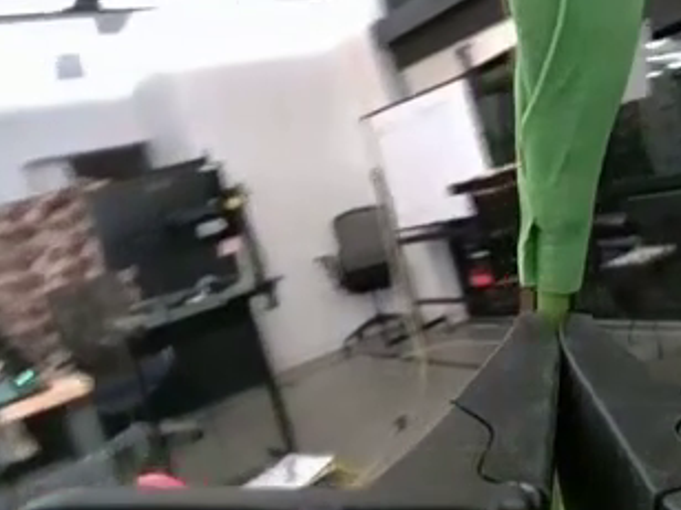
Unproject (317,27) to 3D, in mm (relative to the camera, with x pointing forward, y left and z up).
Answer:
(4989, 147, 1569)

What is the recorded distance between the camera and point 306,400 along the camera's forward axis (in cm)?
450.0

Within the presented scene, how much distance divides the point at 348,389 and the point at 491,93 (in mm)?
1973

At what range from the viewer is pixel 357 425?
3.780 meters

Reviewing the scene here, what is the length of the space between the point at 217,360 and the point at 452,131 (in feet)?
6.223

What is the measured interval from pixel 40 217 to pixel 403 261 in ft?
7.538

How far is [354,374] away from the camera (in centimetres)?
472.0

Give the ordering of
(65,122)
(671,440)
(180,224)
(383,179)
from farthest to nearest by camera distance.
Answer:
1. (383,179)
2. (65,122)
3. (180,224)
4. (671,440)

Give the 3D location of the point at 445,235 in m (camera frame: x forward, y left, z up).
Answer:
(4.816, -0.716, 0.135)

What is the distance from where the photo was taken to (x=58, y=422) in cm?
284.8

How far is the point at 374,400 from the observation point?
4.095 m

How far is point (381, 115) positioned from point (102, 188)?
2455 millimetres

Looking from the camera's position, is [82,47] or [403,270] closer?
[82,47]

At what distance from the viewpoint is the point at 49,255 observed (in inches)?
151.02

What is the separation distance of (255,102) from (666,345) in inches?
116.71

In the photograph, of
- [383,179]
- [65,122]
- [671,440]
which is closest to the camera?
[671,440]

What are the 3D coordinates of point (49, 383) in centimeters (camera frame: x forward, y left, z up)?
(279.5, 99.2, -44.4)

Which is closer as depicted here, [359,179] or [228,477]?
[228,477]

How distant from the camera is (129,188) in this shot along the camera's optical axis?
279.2cm

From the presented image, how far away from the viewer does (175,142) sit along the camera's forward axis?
452.7 cm

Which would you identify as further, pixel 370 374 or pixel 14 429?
pixel 370 374

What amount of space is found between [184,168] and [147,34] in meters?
1.890

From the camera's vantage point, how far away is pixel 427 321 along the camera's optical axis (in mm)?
5141
